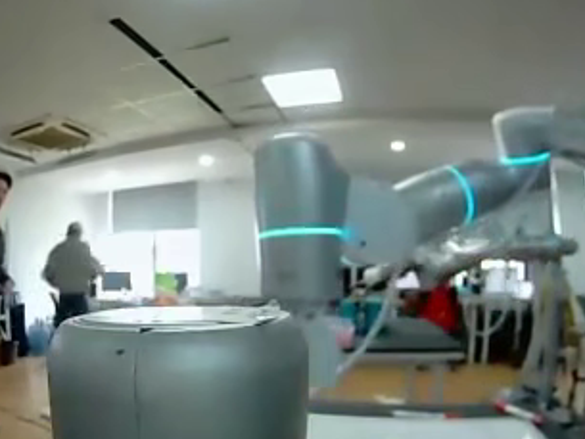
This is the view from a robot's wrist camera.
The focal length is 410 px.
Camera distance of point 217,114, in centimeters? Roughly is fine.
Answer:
approximately 391 cm
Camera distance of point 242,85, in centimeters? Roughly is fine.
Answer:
approximately 335 cm
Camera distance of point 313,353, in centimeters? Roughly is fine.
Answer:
approximately 42 cm
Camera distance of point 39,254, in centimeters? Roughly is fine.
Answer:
approximately 463 cm
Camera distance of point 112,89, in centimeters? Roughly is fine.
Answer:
approximately 309 cm
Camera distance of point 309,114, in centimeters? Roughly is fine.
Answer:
approximately 400 cm
